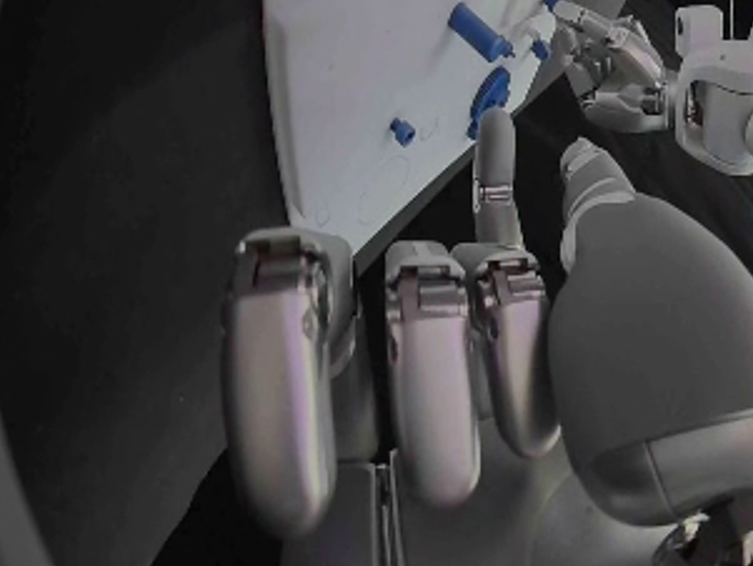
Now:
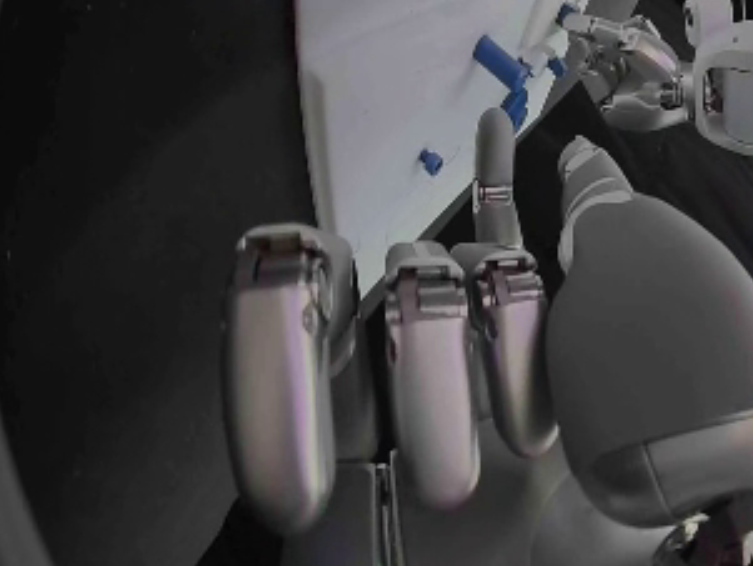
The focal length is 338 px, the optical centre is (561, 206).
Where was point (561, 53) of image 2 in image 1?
[546, 38]
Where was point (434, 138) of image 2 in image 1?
[406, 107]
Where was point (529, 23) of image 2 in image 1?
[511, 0]
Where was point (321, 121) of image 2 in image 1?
[284, 73]
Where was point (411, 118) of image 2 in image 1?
[382, 83]
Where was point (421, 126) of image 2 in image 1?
[392, 92]
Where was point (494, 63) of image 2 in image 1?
[470, 33]
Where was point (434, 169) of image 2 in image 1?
[404, 139]
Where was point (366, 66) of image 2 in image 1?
[332, 19]
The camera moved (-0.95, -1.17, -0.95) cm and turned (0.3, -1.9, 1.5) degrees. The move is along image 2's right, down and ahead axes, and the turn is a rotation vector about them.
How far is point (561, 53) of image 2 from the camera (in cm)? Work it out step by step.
In image 1: (546, 38)
Lens distortion: too large to triangulate
Depth by eye ≈ 43.1 cm
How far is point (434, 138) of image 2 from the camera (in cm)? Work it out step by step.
In image 1: (406, 107)
Lens distortion: too large to triangulate
Depth by eye ≈ 22.7 cm
